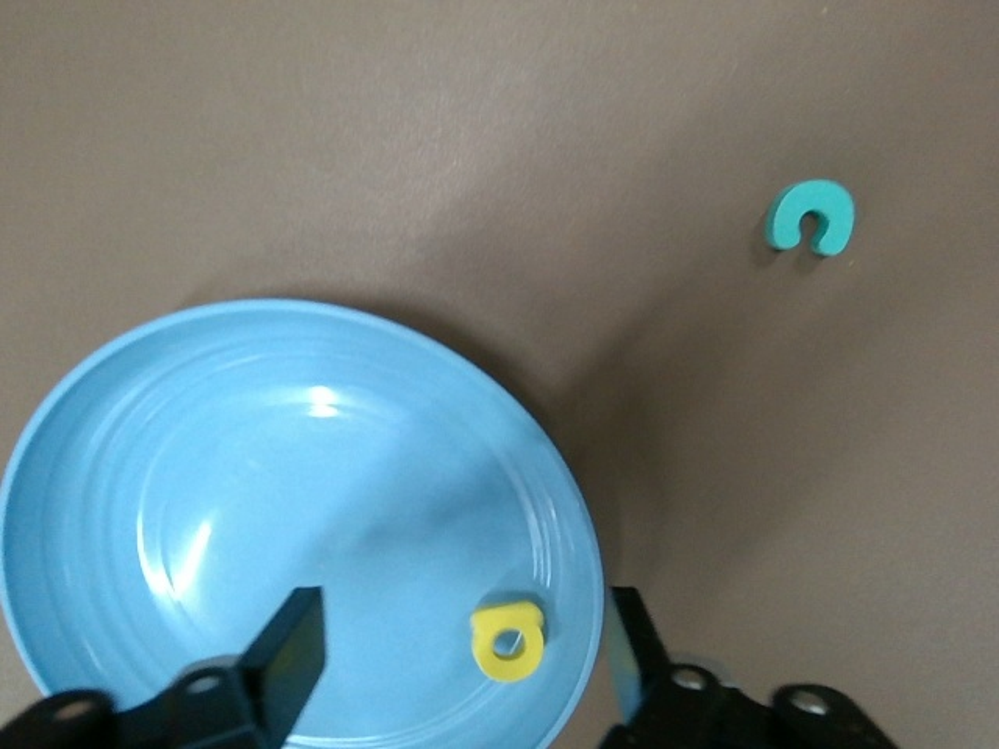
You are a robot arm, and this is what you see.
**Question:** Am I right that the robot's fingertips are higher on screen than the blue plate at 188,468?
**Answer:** No.

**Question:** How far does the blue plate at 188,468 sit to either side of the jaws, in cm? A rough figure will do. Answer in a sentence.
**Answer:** It's 10 cm left.

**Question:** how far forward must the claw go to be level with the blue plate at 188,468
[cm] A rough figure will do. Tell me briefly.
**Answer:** 5 cm ahead.

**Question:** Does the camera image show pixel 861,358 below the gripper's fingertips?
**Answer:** No.

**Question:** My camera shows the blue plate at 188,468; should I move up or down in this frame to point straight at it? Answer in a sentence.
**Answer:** Shift up, then it points at the blue plate at 188,468.

